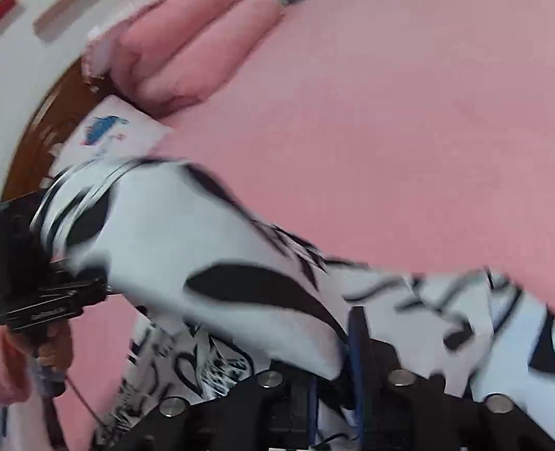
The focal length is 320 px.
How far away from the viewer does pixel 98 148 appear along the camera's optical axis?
1.016 m

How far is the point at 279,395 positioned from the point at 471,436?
1.96 inches

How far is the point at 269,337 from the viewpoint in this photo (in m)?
0.084

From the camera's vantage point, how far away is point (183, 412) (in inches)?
2.55

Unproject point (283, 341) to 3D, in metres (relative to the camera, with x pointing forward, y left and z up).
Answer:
(0.085, -0.001, -0.032)

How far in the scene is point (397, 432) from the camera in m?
0.058

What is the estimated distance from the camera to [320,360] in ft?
0.273

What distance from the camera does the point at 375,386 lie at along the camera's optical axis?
0.234ft

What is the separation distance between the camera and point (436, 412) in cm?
5.5

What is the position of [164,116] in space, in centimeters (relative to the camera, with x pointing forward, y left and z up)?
(118.2, 47.0, 43.7)

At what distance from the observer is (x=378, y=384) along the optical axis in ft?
0.236

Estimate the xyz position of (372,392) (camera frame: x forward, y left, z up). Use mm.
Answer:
(69, -23, -42)

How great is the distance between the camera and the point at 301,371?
0.083m

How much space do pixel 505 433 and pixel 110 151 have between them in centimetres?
121.1
